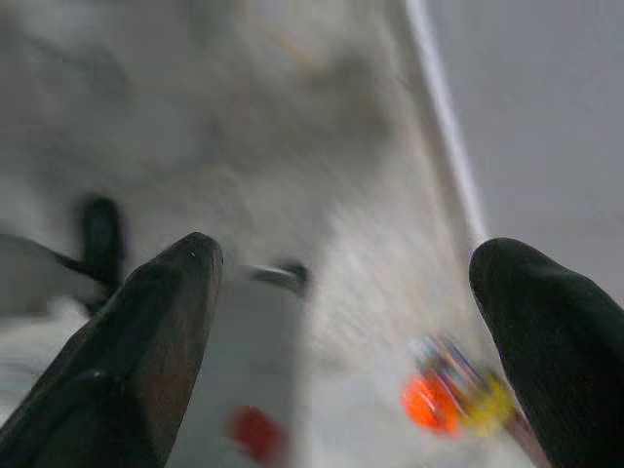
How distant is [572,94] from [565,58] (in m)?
0.027

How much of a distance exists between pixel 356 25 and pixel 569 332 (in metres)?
0.608

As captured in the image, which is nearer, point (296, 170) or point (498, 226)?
point (498, 226)

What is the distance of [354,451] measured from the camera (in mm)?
633

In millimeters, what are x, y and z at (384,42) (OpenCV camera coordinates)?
(111, -277, 583)

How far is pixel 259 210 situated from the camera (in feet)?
1.983

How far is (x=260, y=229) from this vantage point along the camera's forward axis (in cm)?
60.7

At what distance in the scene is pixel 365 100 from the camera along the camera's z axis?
59.0cm

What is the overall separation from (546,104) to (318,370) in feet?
1.555

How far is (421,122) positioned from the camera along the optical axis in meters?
0.587

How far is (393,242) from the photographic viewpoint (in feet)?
1.990

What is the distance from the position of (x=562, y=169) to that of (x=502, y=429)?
0.466 meters

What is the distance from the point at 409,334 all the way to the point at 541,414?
0.571 meters

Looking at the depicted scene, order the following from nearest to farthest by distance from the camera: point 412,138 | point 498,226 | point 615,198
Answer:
point 615,198, point 498,226, point 412,138

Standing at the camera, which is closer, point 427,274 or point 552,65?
point 552,65

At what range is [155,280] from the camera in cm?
7.2

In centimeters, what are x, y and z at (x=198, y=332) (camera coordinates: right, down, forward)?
(-2.3, 2.1, 8.3)

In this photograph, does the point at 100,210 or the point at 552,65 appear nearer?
the point at 552,65

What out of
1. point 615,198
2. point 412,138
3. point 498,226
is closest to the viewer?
point 615,198

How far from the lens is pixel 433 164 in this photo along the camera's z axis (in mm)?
592

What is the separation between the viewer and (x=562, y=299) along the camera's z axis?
69 mm

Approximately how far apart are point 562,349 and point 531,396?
0.014 metres

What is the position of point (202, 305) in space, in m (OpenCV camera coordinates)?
(-0.023, 0.016, 0.084)
